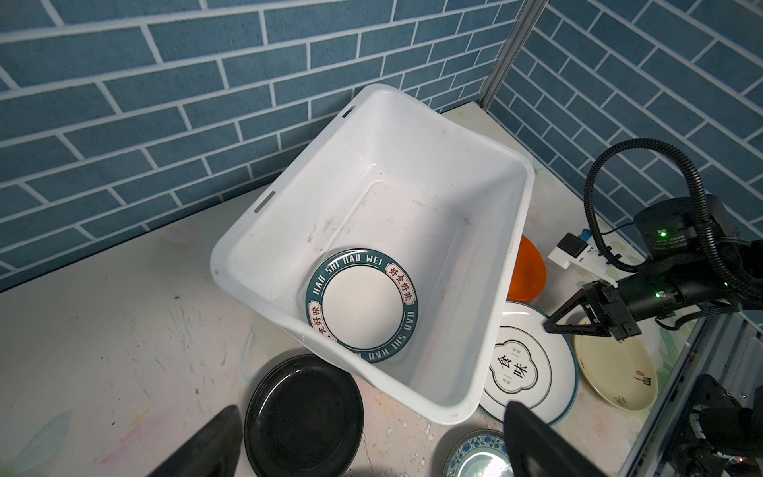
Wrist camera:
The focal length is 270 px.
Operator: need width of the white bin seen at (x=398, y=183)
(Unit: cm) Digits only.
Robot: 31.3
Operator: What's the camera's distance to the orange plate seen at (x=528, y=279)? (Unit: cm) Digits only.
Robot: 50.9
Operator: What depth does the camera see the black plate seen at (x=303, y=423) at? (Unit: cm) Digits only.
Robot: 35.1
